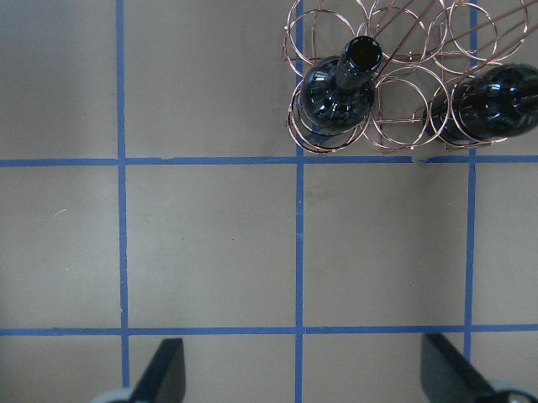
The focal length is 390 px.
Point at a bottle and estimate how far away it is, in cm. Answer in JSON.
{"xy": [337, 87], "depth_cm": 34.1}
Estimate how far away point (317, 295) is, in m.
0.55
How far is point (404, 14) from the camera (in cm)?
52.8
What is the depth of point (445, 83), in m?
0.53
